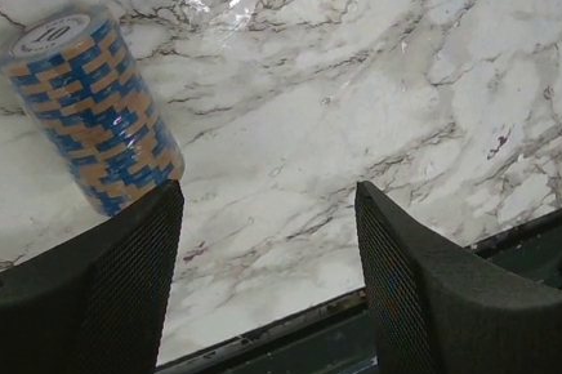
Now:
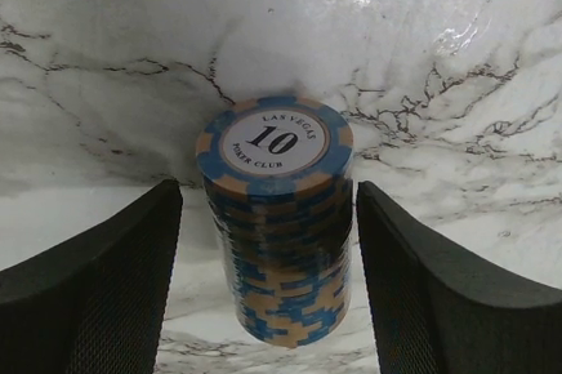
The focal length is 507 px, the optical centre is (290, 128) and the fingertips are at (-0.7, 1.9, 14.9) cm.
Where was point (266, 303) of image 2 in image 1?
[96, 172]
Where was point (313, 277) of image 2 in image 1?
[120, 134]
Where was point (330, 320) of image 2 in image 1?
[162, 179]
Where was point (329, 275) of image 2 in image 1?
[137, 132]
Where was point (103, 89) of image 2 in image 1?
out of view
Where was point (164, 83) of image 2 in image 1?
out of view
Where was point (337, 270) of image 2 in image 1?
[144, 127]
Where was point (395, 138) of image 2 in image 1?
[181, 31]
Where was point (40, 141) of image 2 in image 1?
out of view
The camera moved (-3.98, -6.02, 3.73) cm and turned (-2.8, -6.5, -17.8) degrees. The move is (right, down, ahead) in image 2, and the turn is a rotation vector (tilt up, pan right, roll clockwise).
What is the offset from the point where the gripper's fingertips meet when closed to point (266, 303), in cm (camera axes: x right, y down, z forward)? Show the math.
Same point in image 1: (96, 172)
Lens distortion: small
Without the rotation = (96, 172) rotated by (2.8, 6.5, 17.8) degrees = (158, 96)
Disparity in y = 96 - 303 = -207 px
Pixels from centre = 96 - 128 = -32 px
Depth = (focal length × move down - pixels from centre × move ahead) / disparity = (507 × (-6.02) - (-32) × 3.73) / (-207) = (-3052.14 - (-119.36)) / (-207) = -2932.78 / (-207) = 14.2 cm
Right of the camera = (x - centre x) × depth / focal length = (266 - 290) × 14.2 / 507 = -0.7 cm
Down from the camera = (y - centre y) × depth / focal length = (303 - 128) × 14.2 / 507 = 4.9 cm
From the fingertips = (right, down, depth) - fingertips = (-0.7, 4.9, 14.2) - (-0.7, 1.9, 14.9) = (0.0, 3.0, -0.7) cm
Would the fingertips close on that exact spot? maybe
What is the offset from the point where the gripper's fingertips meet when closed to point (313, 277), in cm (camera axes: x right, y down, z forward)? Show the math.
Same point in image 1: (120, 134)
Lens distortion: small
Without the rotation = (120, 134) rotated by (2.8, 6.5, 17.8) degrees = (190, 68)
Disparity in y = 68 - 277 = -209 px
Pixels from centre = 68 - 128 = -60 px
Depth = (focal length × move down - pixels from centre × move ahead) / disparity = (507 × (-6.02) - (-60) × 3.73) / (-209) = (-3052.14 - (-223.8)) / (-209) = -2828.34 / (-209) = 13.5 cm
Right of the camera = (x - centre x) × depth / focal length = (313 - 290) × 13.5 / 507 = 0.6 cm
Down from the camera = (y - centre y) × depth / focal length = (277 - 128) × 13.5 / 507 = 4.0 cm
From the fingertips = (right, down, depth) - fingertips = (0.6, 4.0, 13.5) - (-0.7, 1.9, 14.9) = (1.3, 2.1, -1.4) cm
Would the fingertips close on that exact spot? maybe
